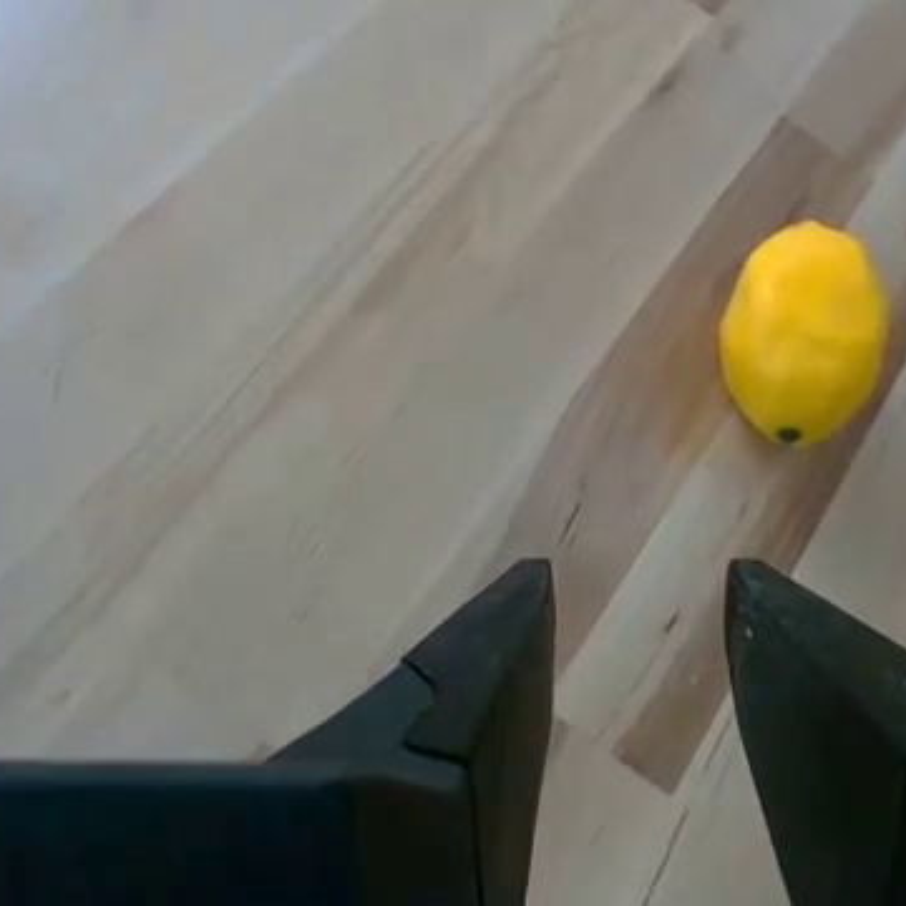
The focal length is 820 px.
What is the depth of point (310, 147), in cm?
25.6
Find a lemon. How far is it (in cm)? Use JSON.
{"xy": [806, 313], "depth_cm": 22.8}
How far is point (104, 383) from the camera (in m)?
0.221
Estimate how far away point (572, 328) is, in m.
0.260
